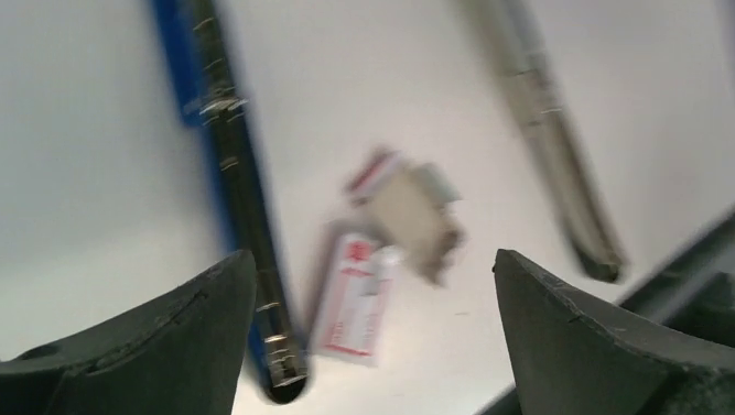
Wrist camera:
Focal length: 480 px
more remote of the point at x=396, y=298 and the point at x=231, y=40 = the point at x=396, y=298
the point at x=365, y=282 observed depth = 26.0 cm
extra camera distance the point at x=255, y=392 compared to the point at x=101, y=350 = 16.6 cm
more remote of the point at x=319, y=176 and the point at x=185, y=78 = the point at x=319, y=176
the point at x=396, y=298 to the point at x=255, y=392 straight line = 9.5 cm
